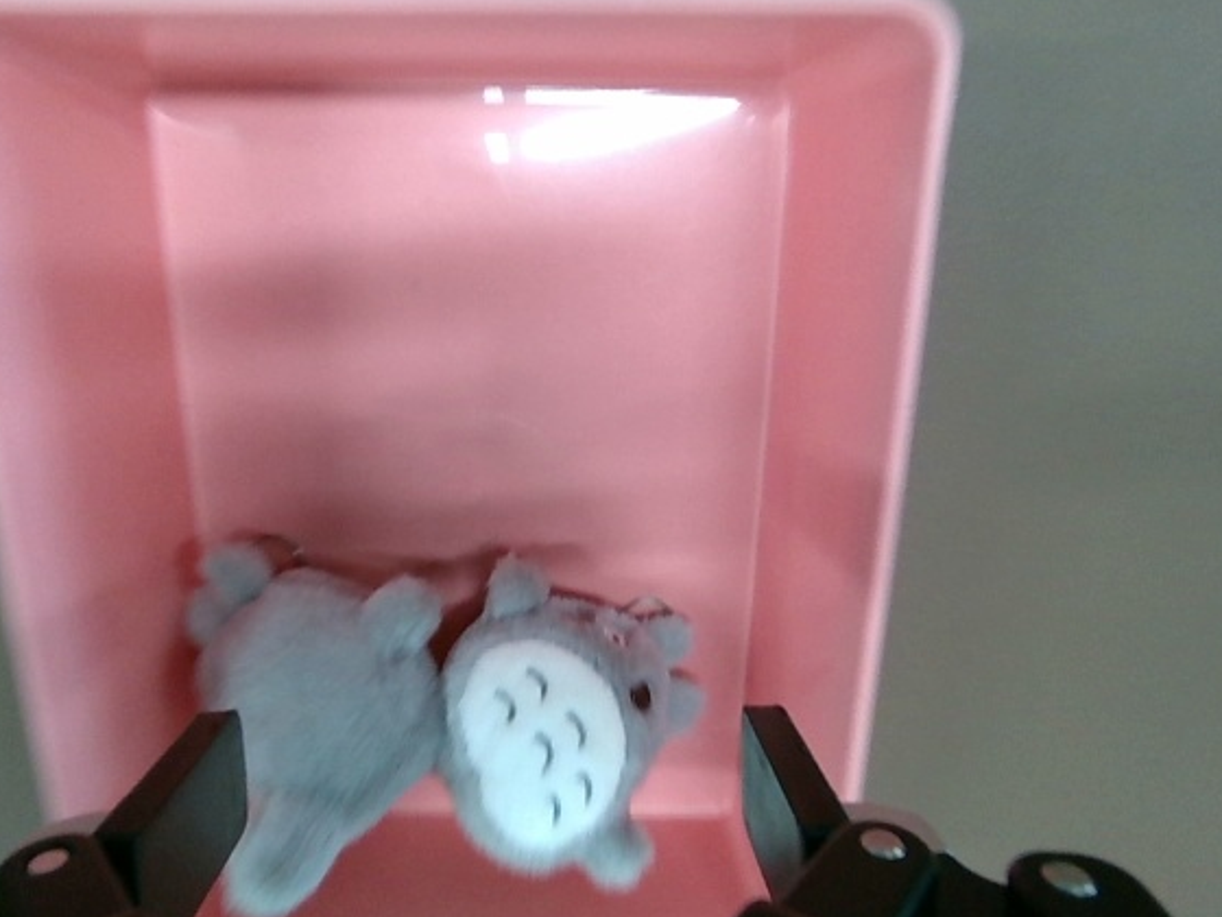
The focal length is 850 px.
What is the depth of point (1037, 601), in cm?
33.3
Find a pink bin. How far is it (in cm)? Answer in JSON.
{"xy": [424, 271], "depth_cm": 29.8}
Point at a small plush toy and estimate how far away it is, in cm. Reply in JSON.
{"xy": [566, 695], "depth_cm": 28.1}
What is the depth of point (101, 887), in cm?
9.9
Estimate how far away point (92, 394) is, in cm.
26.2
